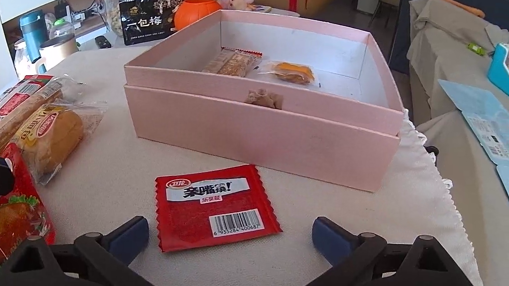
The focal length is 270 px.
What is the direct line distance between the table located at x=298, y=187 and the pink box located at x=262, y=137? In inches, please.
About 1.7 inches.

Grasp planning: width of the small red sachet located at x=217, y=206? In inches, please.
About 2.9 inches.

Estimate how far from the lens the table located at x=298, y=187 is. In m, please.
About 0.183 meters.

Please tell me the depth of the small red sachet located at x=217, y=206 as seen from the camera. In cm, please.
About 16.7 centimeters.

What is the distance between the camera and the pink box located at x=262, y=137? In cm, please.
About 18.2 centimeters.

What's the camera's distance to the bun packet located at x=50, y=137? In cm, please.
About 18.4 centimeters.

